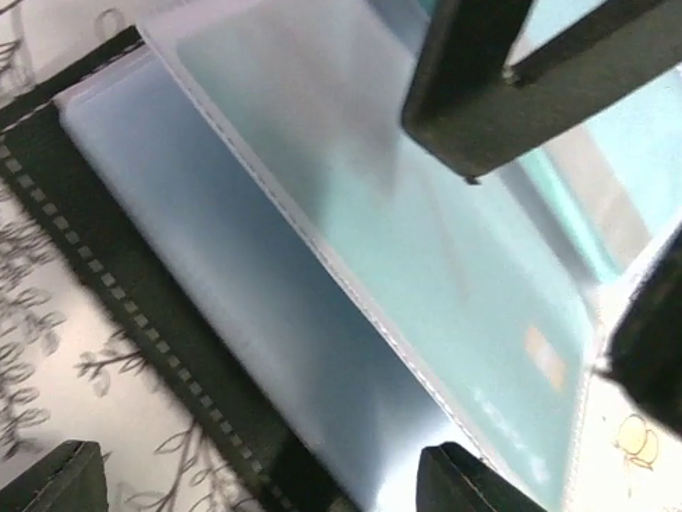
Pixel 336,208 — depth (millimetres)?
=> I'd say 90 millimetres.
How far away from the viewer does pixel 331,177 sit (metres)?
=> Roughly 0.091 metres from the viewpoint.
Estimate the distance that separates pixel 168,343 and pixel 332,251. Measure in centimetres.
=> I get 3.5 centimetres.
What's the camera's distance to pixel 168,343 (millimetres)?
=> Somewhere near 99 millimetres.
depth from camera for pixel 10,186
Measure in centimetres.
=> Estimated at 9.2 centimetres.
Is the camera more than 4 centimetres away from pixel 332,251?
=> yes
